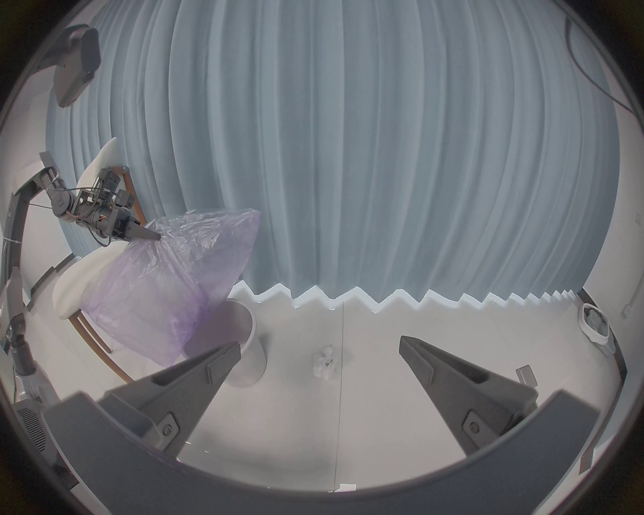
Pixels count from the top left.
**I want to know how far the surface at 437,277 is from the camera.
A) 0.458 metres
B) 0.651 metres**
B)

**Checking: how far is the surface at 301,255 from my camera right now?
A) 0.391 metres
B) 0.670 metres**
B)

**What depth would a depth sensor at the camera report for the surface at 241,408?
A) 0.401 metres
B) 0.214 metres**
A)

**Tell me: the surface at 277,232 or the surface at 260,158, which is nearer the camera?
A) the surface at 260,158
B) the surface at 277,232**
A)

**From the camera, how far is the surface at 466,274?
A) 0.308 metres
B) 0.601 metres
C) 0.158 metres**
B)

